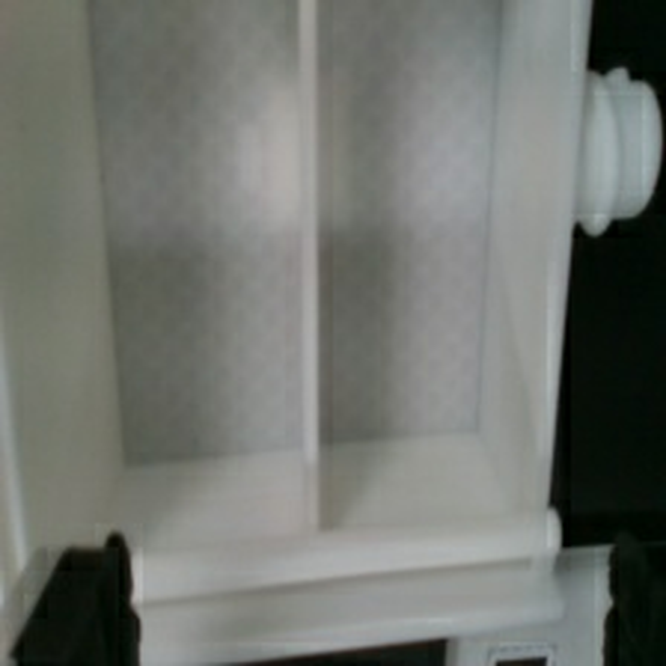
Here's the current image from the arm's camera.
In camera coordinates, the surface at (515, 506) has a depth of 5.5 inches.
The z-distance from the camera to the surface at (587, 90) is 4.7 inches.
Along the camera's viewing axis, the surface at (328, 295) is 6.2 inches out.
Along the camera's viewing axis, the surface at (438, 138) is 5.9 inches out.
